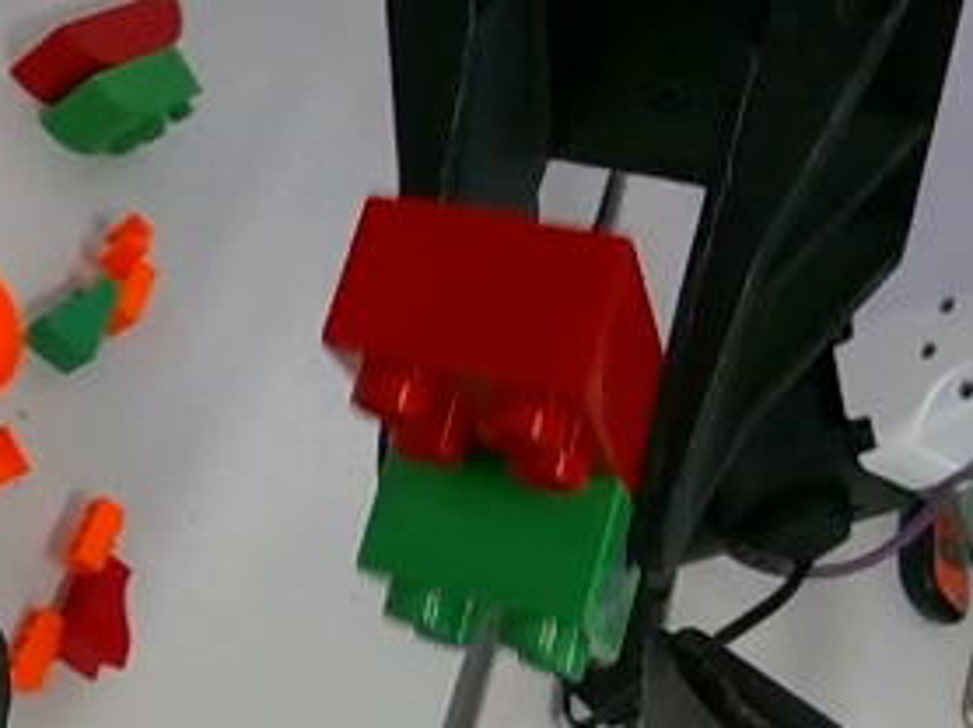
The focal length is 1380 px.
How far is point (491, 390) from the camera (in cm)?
15.1
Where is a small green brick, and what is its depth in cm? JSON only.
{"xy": [71, 334], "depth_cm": 43.6}
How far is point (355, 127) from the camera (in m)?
0.609
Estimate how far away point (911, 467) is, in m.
0.526
